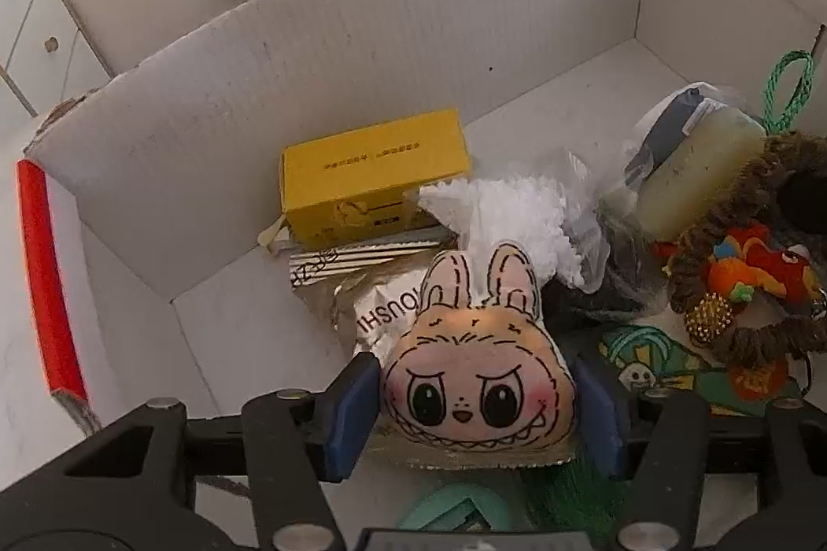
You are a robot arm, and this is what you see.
Q1. If the bunny-face plush were moved slightly leftward in the frame, would it get farther from the orange toy in the image?
A1. Yes.

Q2. To centre the orange toy in the photo, should the orange toy be slid left or right, as seen from the camera?
A2. Left.

